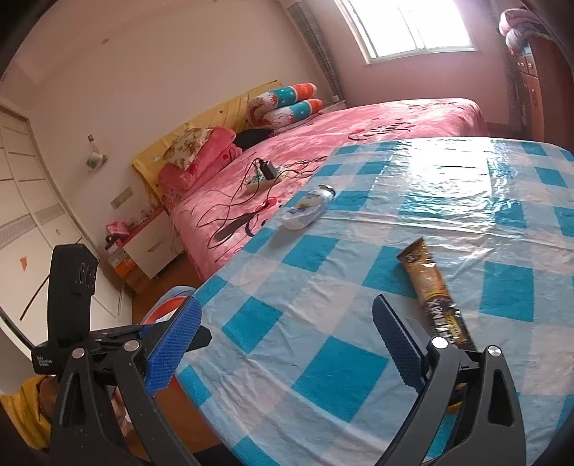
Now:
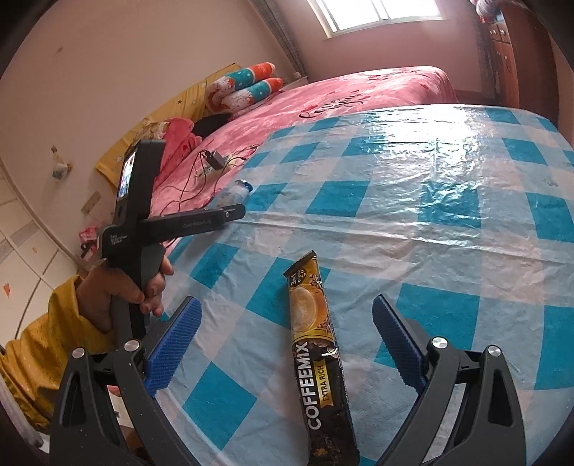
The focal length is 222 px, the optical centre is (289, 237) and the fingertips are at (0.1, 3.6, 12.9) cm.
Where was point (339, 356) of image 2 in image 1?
[458, 308]
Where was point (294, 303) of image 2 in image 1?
[417, 274]
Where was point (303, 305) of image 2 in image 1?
[426, 274]
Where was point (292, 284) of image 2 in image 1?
[410, 261]
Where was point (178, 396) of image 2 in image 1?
[282, 377]
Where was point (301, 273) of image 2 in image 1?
[416, 252]
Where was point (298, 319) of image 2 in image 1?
[424, 284]
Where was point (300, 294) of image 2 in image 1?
[421, 266]
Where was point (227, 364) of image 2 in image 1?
[349, 334]
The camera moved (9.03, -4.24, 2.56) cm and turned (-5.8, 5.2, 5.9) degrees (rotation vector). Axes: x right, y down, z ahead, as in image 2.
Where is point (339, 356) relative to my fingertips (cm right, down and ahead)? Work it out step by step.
In image 1: (458, 308)
Lens distortion: too large to triangulate
Depth by eye ~ 11.5 cm
Right of the camera ~ 3.0 cm
Down from the camera ~ 7.0 cm
From the fingertips = (right, down, depth) - fingertips = (3.0, 7.0, 11.5) - (0.1, 3.6, 12.9) = (2.9, 3.4, -1.4) cm
Between the fingers? no
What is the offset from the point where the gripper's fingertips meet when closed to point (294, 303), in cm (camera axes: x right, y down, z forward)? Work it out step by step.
In image 1: (417, 274)
Lens distortion: too large to triangulate
Depth by eye ~ 14.7 cm
Right of the camera ~ 0.4 cm
Down from the camera ~ 4.6 cm
From the fingertips = (right, down, depth) - fingertips = (0.4, 4.6, 14.7) - (0.1, 3.6, 12.9) = (0.3, 1.0, 1.8) cm
Between the fingers? maybe
